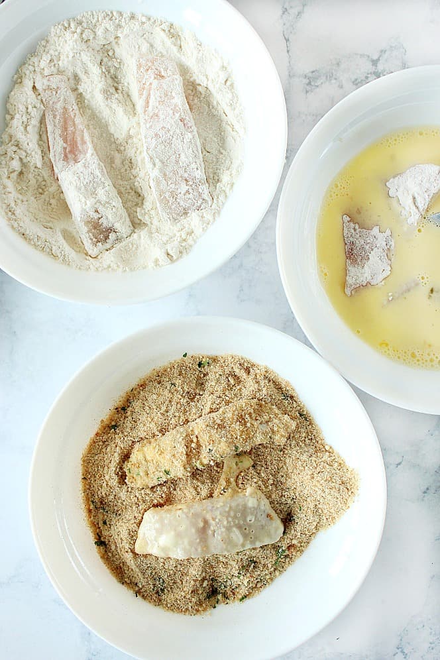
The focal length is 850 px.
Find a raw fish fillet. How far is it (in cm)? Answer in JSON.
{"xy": [81, 171], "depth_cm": 50.7}
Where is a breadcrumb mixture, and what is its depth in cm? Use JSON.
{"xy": [271, 471], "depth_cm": 53.2}
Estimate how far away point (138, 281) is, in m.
0.513
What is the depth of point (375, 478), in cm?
52.8
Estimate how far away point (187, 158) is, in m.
0.511
